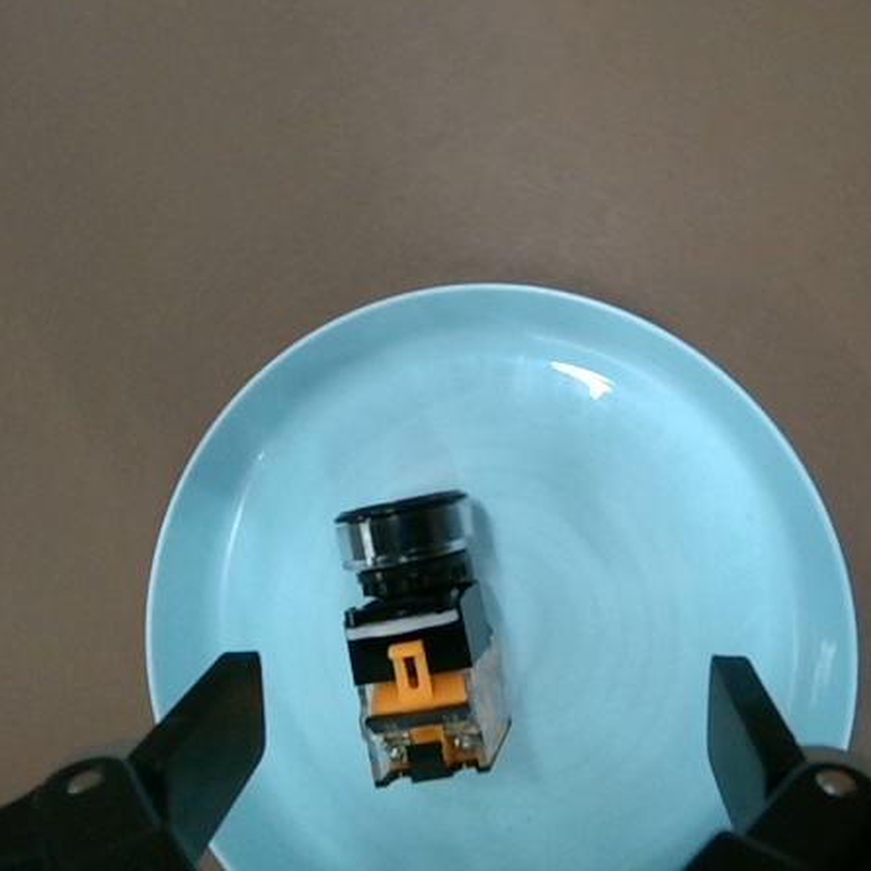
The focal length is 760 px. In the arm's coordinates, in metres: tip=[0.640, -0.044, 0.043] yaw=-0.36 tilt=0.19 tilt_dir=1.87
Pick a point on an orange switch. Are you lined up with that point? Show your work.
Orange switch: at (413, 645)
Spot straight below the gripper: (515, 646)
Gap right in the picture ≈ -0.020 m
Gap up in the picture ≈ 0.007 m
Picture right, in the arm's axes = (cos(yaw), sin(yaw)) = (cos(-0.36), sin(-0.36)) = (0.936, -0.352)
Picture up, in the arm's axes = (-sin(yaw), cos(yaw)) = (0.352, 0.936)
Move = gap right * picture right + gap up * picture up = -0.020 * (0.936, -0.352) + 0.007 * (0.352, 0.936) = (-0.016, 0.014) m
Target = tip + move = (0.640, -0.044) + (-0.016, 0.014) = (0.624, -0.030) m
Length of the move = sqrt((-0.016)^2 + 0.014^2) = 0.021 m
Lined up (within 0.02 m)? 0.021 >= 0.02, so no
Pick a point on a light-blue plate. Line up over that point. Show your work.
Light-blue plate: at (684, 518)
Spot straight below the gripper: (515, 646)
Gap right in the picture ≈ 0.047 m
Gap up in the picture ≈ 0.035 m
Picture right, in the arm's axes = (cos(yaw), sin(yaw)) = (cos(-0.36), sin(-0.36)) = (0.936, -0.352)
Picture up, in the arm's axes = (-sin(yaw), cos(yaw)) = (0.352, 0.936)
Move = gap right * picture right + gap up * picture up = 0.047 * (0.936, -0.352) + 0.035 * (0.352, 0.936) = (0.056, 0.016) m
Target = tip + move = (0.640, -0.044) + (0.056, 0.016) = (0.696, -0.028) m
Length of the move = sqrt(0.056^2 + 0.016^2) = 0.058 m
Lined up before the move (within 0.02 m)? 0.058 >= 0.02, so no
